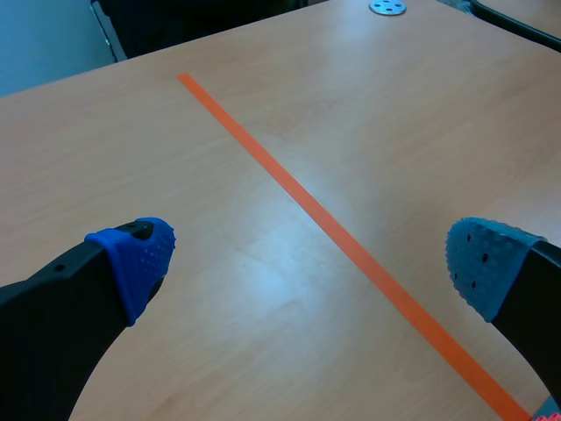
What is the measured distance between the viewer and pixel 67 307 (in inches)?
2.89

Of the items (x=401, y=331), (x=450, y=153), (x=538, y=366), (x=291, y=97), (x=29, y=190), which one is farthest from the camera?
(x=291, y=97)

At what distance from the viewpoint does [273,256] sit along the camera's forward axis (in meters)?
0.343

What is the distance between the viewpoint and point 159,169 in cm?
40.9

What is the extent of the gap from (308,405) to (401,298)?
12.6 cm

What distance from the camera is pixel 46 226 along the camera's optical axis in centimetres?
35.8

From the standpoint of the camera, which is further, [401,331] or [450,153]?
[450,153]

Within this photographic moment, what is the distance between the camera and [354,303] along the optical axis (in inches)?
12.42

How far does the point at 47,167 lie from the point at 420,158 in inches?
17.84

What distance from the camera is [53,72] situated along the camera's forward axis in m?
0.835

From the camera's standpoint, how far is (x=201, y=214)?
371 mm

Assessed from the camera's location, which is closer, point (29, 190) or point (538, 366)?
point (538, 366)

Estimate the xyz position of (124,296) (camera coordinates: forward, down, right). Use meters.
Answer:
(0.091, 0.021, -0.042)

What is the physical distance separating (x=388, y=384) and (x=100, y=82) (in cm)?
54.5

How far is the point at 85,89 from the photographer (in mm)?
502

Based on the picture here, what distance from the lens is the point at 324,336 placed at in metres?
0.297

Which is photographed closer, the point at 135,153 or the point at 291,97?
the point at 135,153

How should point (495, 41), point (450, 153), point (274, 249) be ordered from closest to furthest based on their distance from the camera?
point (274, 249), point (450, 153), point (495, 41)

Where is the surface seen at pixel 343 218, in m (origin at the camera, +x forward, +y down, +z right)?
(0.372, 0.002, 0.064)

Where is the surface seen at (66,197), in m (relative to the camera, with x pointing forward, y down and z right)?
(0.382, -0.022, -0.243)

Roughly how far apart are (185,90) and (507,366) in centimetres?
50.4

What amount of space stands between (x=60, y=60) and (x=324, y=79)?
2.293ft

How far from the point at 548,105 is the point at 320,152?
0.358 metres
